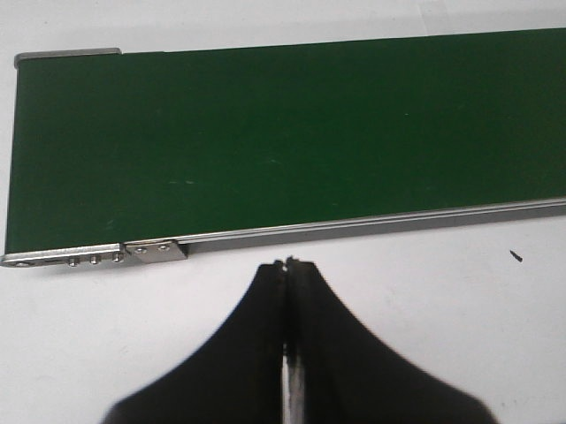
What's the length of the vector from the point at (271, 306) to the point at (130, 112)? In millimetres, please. 272 millimetres
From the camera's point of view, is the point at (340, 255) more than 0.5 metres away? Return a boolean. false
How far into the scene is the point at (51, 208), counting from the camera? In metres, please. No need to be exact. 0.30 metres
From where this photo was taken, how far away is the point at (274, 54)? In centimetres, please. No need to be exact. 35 centimetres
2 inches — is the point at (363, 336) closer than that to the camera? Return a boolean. false
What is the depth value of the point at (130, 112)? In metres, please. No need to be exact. 0.33 metres
